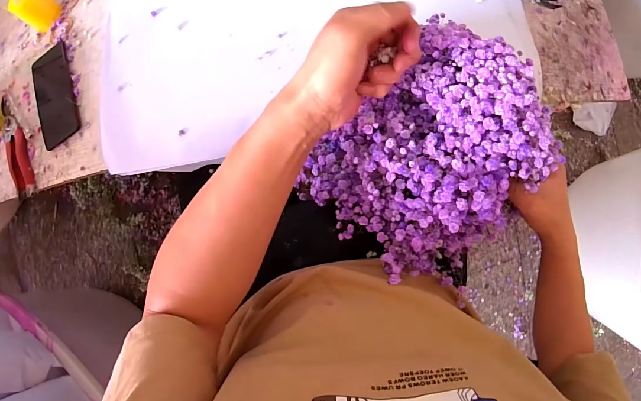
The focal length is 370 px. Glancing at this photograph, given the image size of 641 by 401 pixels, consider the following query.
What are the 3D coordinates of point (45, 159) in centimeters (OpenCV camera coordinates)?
(-42.5, -6.5, 44.0)

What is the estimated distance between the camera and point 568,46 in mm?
470

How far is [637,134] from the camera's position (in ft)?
3.845

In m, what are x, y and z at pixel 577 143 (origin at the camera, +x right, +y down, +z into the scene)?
(0.982, -0.228, 1.136)

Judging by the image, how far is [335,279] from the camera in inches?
14.80

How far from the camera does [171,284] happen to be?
0.953 feet

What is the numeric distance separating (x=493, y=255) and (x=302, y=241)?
908 mm

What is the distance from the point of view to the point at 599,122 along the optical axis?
1.084 m

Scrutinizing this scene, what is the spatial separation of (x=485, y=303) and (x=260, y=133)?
1108mm

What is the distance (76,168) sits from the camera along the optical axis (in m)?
0.442

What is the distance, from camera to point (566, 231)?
342 mm

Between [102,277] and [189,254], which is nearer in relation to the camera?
[189,254]

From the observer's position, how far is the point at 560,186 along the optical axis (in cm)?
32.6

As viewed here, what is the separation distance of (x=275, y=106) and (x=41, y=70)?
74.35 inches

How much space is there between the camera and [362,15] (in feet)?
0.757

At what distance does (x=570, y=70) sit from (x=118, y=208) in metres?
1.204

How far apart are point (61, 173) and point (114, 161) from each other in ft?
0.339

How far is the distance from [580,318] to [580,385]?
103 mm

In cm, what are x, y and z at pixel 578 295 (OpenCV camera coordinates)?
(30.6, 11.3, 34.5)
